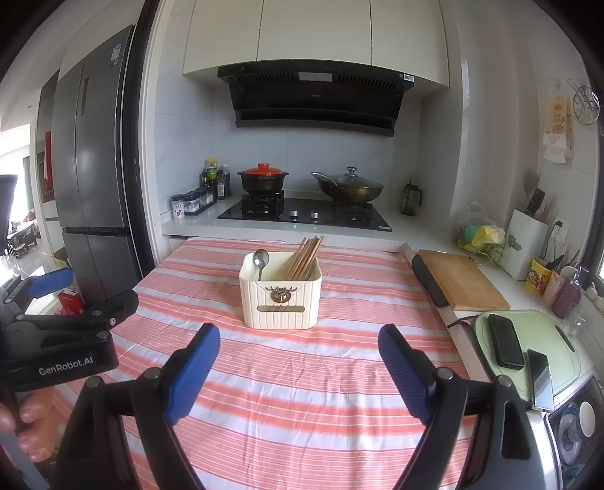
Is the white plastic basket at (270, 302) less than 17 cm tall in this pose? Yes.
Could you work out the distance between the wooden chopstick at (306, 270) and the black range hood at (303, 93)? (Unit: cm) 96.1 cm.
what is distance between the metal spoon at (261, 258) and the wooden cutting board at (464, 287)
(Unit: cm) 54.8 cm.
